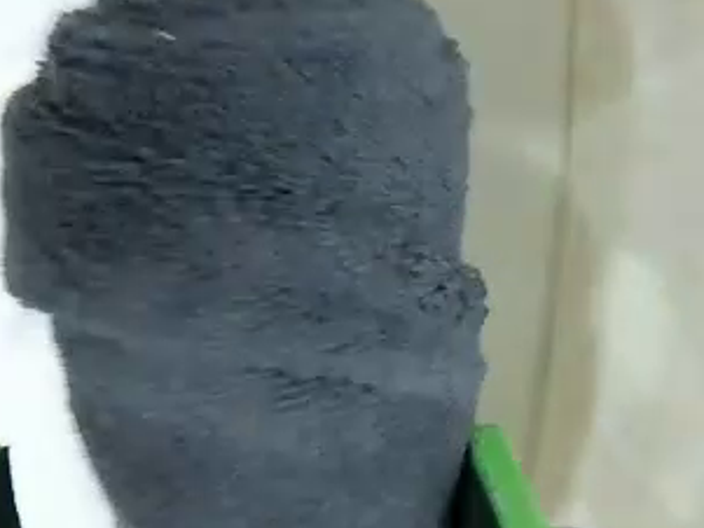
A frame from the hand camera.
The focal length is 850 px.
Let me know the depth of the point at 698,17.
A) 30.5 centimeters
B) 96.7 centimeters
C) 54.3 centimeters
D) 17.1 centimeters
D) 17.1 centimeters
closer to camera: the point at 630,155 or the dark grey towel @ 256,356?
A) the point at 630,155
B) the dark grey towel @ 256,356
B) the dark grey towel @ 256,356
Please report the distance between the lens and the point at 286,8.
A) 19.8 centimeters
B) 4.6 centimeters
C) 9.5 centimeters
C) 9.5 centimeters
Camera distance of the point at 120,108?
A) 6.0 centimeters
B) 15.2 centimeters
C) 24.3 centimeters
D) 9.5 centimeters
D) 9.5 centimeters
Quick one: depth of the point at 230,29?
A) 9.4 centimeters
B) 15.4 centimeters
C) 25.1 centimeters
A) 9.4 centimeters
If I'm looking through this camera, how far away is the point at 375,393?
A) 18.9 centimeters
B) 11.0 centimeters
B) 11.0 centimeters
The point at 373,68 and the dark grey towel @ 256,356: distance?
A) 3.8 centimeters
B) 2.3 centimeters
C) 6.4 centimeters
A) 3.8 centimeters
